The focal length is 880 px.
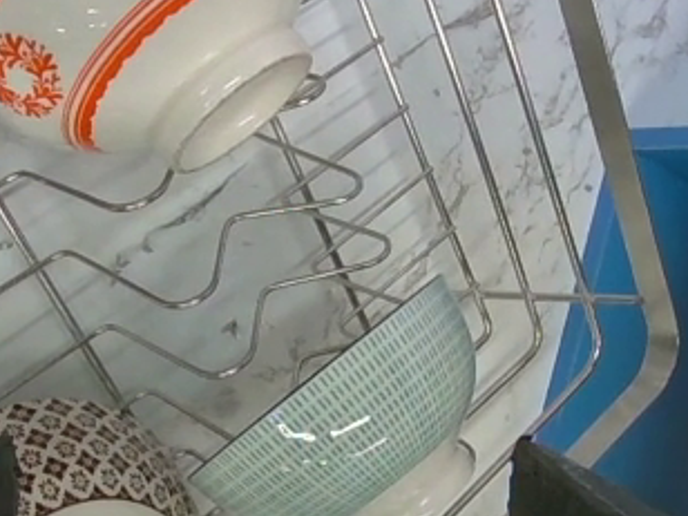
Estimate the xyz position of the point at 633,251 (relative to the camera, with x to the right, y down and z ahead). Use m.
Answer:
(0.113, -0.002, 0.355)

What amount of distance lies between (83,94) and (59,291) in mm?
124

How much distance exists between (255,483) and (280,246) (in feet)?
0.46

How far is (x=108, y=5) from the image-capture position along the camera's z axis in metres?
0.20

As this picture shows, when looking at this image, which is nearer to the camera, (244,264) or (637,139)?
(244,264)

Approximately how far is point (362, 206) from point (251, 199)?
60 mm

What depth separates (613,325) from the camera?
506 millimetres

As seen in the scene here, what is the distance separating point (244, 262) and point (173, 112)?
0.494 ft

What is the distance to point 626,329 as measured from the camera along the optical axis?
1.685 ft

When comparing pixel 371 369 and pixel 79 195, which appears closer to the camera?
pixel 371 369

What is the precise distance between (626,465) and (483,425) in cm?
11.9

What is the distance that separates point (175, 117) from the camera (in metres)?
0.22

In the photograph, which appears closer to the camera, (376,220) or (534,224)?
(376,220)

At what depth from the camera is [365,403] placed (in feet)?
0.83

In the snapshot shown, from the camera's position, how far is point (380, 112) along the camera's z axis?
40.4cm

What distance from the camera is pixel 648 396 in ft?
1.17

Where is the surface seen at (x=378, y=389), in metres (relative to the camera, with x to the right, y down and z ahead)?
(0.010, 0.038, 0.253)

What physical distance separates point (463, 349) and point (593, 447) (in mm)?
99

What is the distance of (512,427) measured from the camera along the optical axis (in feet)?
1.58

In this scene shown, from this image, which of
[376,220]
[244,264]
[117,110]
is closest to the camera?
[117,110]

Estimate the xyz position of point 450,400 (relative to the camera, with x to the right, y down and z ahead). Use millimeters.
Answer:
(33, 45, 272)

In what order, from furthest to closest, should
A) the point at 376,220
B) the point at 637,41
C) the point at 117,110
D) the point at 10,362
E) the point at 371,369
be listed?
the point at 637,41 > the point at 376,220 > the point at 10,362 > the point at 371,369 > the point at 117,110

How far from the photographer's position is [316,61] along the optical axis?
37.9cm
